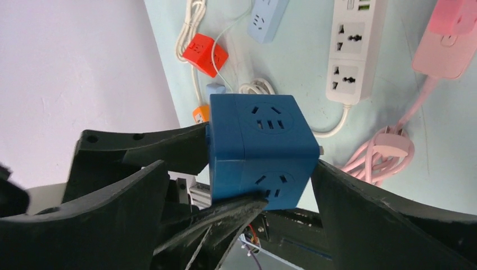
Does a 8.3 cm forward stroke of the gripper carry the fingertips past the white plug at 358,14? Format: JSON Answer: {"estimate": false}
From the camera's view, does the white plug at 358,14 sit to the right or to the left of the blue plastic cube socket at 264,148? Format: JSON Answer: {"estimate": "right"}
From what you can see on screen, is the white plug at 358,14 up or down from the blue plastic cube socket at 264,148? Format: JSON Answer: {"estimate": "up"}
